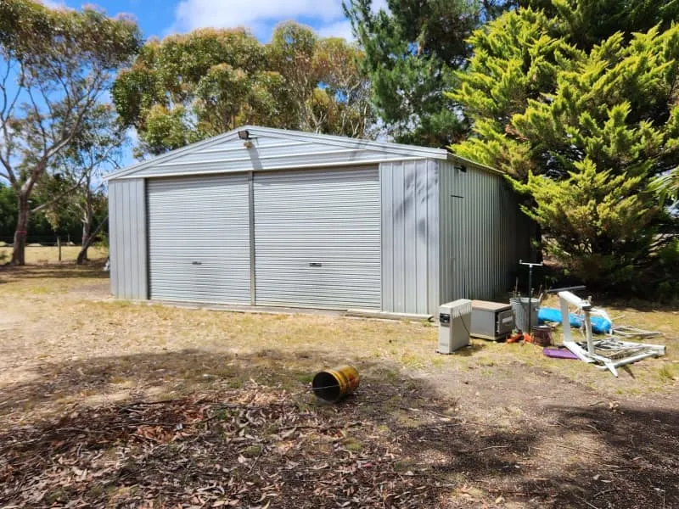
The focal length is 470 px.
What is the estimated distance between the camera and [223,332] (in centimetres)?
724

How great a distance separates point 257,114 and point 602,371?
1734 centimetres

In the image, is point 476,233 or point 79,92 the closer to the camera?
point 476,233

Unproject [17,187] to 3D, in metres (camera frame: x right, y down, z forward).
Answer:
(-13.31, -2.75, 19.45)

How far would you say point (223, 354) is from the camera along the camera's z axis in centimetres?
586

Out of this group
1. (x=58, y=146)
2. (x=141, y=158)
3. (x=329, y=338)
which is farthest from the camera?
(x=141, y=158)

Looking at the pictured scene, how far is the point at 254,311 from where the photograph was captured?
908 centimetres

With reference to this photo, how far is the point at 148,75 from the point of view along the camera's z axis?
20328mm

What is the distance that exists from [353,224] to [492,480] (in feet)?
20.3

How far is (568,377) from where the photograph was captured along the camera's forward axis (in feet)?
16.0

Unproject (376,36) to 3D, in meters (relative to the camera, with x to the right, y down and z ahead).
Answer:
(1.29, -7.64, 16.47)

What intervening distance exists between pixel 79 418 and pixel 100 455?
80 cm

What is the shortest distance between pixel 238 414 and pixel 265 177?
20.7 feet

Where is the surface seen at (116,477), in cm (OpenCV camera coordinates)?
(-134, 134, 283)

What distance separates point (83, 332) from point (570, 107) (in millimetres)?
9710

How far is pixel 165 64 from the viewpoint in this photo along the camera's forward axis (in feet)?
66.4

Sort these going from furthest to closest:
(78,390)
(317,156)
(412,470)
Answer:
(317,156)
(78,390)
(412,470)

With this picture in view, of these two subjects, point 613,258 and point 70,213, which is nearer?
point 613,258

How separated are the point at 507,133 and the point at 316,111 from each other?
11.9 metres

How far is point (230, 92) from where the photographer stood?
18.6 meters

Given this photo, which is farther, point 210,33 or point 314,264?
point 210,33

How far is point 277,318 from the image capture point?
8.39m

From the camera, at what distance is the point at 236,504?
258cm
